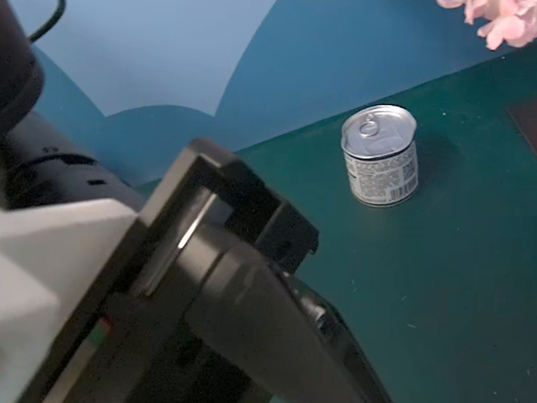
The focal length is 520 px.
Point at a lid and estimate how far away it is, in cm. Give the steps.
Location: (379, 133)
Edge pixels: (342, 132), (414, 132)
Span in the image = 414 - 342 = 72 px
Actual span ≈ 7.2 cm
Distance = focal length × actual span / span in the image = 520 × 7.2 / 72 = 52.0 cm
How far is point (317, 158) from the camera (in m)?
0.61
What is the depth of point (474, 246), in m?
0.48
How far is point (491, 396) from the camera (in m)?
0.39
